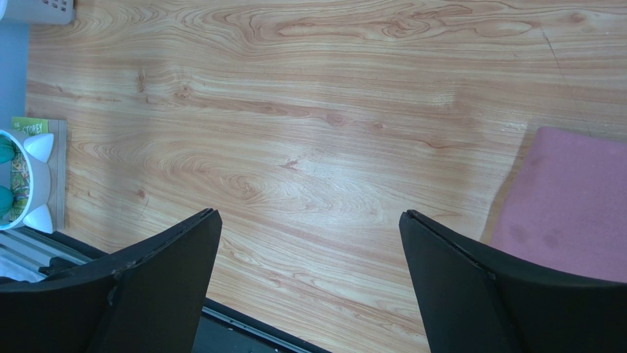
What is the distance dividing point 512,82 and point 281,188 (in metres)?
0.26

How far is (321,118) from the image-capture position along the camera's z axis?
13.96 inches

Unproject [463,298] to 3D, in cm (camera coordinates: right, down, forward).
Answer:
(4.2, 3.4, 8.6)

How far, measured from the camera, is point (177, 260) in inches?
4.07

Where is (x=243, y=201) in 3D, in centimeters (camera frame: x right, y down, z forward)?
(-8.4, 3.3, 40.3)

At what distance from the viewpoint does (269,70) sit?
1.248ft

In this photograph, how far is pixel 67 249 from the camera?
56.8cm

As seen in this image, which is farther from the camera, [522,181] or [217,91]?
[217,91]

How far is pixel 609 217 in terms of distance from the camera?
0.22 metres

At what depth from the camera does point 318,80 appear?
1.164ft

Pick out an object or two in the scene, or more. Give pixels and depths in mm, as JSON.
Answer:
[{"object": "pink t-shirt", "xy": [573, 198], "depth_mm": 231}]

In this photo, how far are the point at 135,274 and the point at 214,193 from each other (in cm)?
35.4

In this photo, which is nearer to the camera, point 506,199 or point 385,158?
point 506,199

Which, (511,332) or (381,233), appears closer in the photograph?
(511,332)

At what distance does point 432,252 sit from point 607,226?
0.21 m

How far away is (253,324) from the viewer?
0.41 m

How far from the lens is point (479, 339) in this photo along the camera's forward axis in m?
0.08

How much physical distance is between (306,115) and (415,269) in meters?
0.26
